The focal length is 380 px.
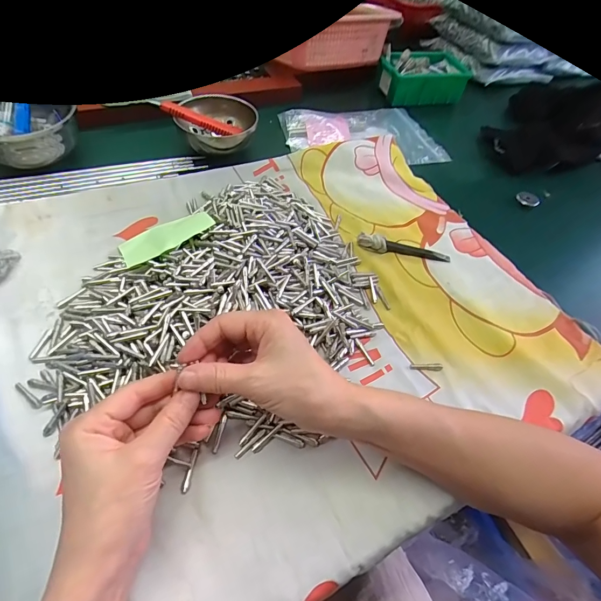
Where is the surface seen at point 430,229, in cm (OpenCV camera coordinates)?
(15.9, -8.7, 45.9)

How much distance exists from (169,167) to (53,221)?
0.151 m

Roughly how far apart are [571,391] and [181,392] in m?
0.330

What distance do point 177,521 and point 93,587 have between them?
0.238 feet

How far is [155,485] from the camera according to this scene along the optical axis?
0.214 m

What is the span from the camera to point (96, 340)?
308mm

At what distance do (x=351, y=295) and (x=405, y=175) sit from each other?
235 mm

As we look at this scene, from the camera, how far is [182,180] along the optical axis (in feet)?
1.527

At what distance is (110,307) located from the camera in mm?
336

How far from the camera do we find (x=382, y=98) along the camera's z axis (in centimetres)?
68.7

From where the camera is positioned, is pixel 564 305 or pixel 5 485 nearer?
pixel 5 485

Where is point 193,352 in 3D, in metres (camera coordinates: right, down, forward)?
(-0.071, 0.035, 0.251)

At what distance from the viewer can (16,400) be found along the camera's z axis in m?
0.292

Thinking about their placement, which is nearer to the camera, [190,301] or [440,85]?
[190,301]

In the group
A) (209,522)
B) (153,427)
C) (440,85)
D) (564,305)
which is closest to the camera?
(153,427)

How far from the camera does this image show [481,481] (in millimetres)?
250

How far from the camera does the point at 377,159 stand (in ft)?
1.704

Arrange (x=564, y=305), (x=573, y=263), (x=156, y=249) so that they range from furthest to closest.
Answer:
1. (x=564, y=305)
2. (x=573, y=263)
3. (x=156, y=249)

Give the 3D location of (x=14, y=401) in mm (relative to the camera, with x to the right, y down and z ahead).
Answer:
(-222, 78, 292)

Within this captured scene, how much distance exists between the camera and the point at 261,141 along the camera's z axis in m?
0.562

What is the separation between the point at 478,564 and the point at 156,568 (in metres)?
0.638

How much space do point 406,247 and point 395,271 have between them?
4.3cm

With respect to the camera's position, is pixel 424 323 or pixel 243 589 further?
pixel 424 323
